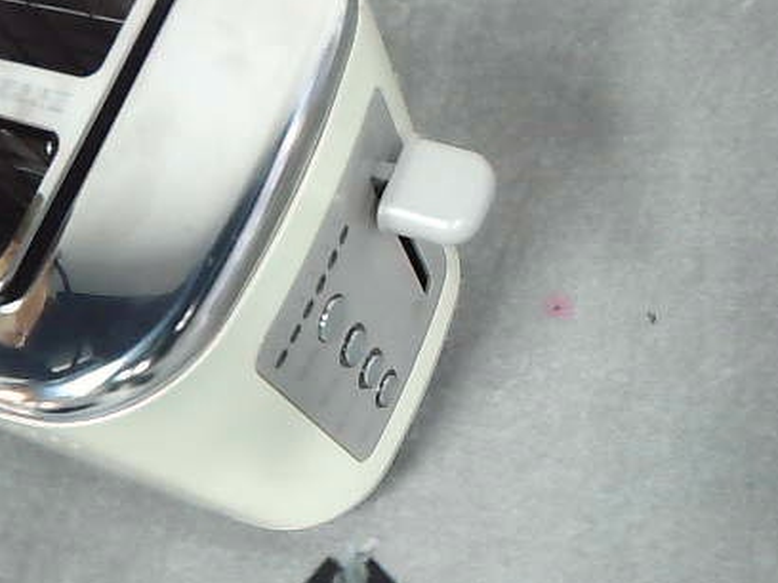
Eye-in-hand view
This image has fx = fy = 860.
Input: From this camera angle, which side of the toaster near <155, 239> should you avoid searching to find the grey button near <372, 372>: left or right?
Output: Left.
Input: Seen by the camera, which item is not farther right, the toaster near <155, 239> or the grey button near <372, 372>?
Output: The toaster.
Input: If y counts upward from the bottom of the image, does max(y of the grey button near <372, 372>, y of the toaster near <155, 239>) equal the y of the grey button near <372, 372>?
Output: No.
Input: Suppose the image is rotated 180 degrees. Which of the grey button near <372, 372> or the toaster near <155, 239> would end up nearer the bottom edge?
Output: The toaster.
